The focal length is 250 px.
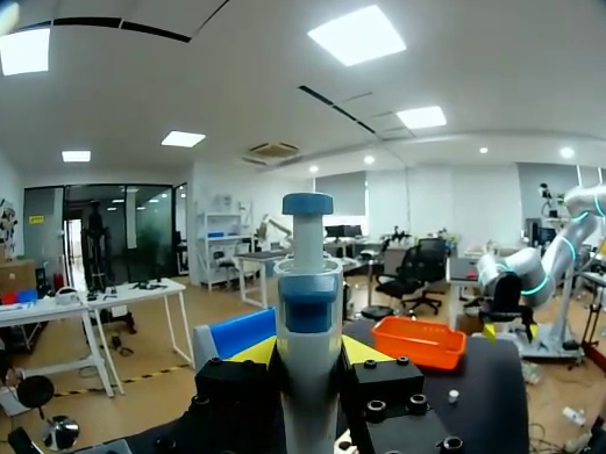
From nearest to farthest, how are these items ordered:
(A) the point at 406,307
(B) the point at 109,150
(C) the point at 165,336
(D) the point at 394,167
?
(C) the point at 165,336
(A) the point at 406,307
(B) the point at 109,150
(D) the point at 394,167

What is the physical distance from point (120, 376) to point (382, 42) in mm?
3406

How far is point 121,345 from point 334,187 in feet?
19.123

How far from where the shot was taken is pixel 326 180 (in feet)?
21.697

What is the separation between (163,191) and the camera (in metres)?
5.443

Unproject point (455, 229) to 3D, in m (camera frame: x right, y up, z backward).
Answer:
(3.237, 0.004, -4.554)

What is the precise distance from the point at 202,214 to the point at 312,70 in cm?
372.8

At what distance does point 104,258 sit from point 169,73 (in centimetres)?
220.1

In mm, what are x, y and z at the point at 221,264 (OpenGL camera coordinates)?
(-1527, -682, -4422)

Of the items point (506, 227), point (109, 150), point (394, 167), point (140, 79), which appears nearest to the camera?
point (140, 79)

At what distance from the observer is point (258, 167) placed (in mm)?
5643

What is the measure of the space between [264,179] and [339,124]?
2968mm

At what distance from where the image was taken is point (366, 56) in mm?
1660

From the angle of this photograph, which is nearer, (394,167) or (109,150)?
(109,150)

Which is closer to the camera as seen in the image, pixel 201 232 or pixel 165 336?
pixel 165 336

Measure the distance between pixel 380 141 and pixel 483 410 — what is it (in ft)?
13.872

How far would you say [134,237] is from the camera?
4.784 meters

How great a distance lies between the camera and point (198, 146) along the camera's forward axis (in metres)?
3.989

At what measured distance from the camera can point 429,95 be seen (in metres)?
2.273

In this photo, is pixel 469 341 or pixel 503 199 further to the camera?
pixel 503 199

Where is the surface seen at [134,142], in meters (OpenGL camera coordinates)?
(-2.771, 1.461, -3.216)

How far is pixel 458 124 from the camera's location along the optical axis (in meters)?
2.893

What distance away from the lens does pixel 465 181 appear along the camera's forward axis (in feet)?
14.455
